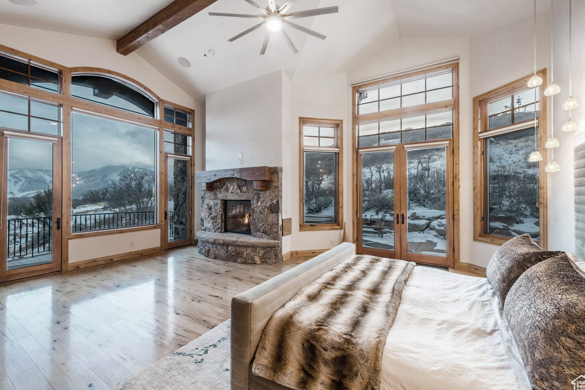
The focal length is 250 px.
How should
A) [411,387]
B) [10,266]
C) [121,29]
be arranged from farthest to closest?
[121,29], [10,266], [411,387]

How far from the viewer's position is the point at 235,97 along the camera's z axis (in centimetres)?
545

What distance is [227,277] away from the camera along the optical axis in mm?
3954

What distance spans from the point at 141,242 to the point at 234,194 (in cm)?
218

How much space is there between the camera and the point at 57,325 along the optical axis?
2.49 m

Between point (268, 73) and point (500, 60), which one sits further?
point (268, 73)

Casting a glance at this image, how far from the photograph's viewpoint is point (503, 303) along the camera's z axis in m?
1.55

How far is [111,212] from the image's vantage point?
4988mm

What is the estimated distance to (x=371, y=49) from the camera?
493 centimetres

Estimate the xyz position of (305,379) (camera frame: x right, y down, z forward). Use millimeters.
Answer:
(62, 892, 1223)

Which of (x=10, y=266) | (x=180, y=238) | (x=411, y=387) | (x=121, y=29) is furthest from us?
(x=180, y=238)

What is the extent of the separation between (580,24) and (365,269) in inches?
129

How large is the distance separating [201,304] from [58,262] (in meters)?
3.05

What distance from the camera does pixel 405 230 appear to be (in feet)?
15.8

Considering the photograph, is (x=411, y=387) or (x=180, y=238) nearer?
(x=411, y=387)

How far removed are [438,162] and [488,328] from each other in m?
3.83

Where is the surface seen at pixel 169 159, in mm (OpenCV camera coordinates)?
(-2824, -816, 5827)

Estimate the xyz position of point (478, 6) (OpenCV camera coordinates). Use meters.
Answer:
(2.60, -2.65, 3.59)

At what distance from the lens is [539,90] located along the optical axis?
335 centimetres

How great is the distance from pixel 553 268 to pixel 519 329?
1.32 feet

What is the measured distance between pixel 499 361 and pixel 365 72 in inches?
206

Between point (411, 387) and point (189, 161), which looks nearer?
point (411, 387)

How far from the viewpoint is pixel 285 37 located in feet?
10.4
